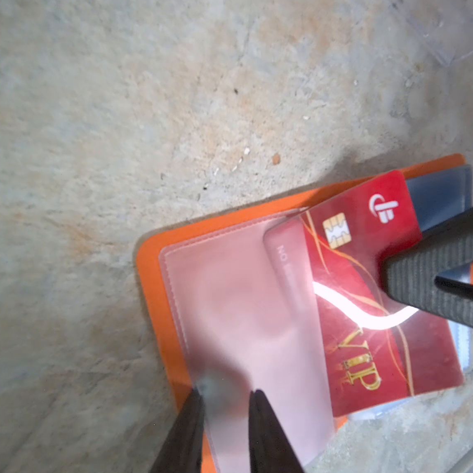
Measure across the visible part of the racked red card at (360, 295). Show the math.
True size: about 8.2 cm
Opposite edges: (330, 199), (394, 399)
Size in the image = sqrt((394 - 330)^2 + (399 - 199)^2) = 210 px
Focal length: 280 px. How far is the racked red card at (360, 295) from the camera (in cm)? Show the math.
Distance = focal length * true size / size in the image = 280 * 8.2 / 210 = 10.9 cm
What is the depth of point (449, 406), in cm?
18.2
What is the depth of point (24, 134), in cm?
6.8
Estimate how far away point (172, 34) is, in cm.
7.9
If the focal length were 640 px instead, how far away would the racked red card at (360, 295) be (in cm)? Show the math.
Distance = focal length * true size / size in the image = 640 * 8.2 / 210 = 25.0 cm
